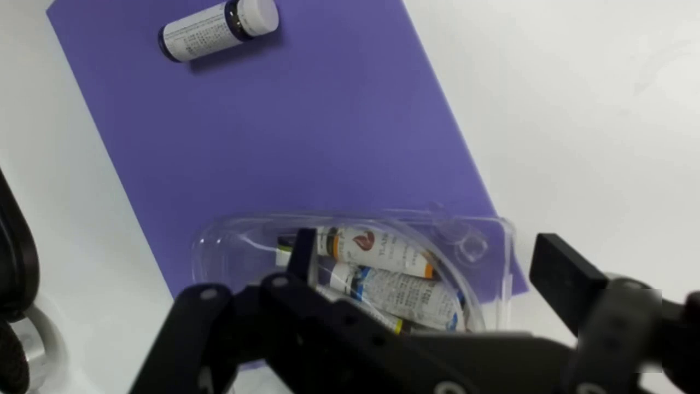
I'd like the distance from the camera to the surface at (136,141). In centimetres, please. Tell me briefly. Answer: It's about 31.5 cm away.
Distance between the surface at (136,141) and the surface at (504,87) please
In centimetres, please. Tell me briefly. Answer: Around 27.0 cm, point to point.
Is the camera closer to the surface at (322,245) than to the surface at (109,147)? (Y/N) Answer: Y
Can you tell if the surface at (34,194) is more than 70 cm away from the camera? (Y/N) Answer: N
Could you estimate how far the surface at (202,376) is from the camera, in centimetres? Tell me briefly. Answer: The camera is 8.1 cm from the surface at (202,376).
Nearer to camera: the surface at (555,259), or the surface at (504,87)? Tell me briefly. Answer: Going with the surface at (555,259).
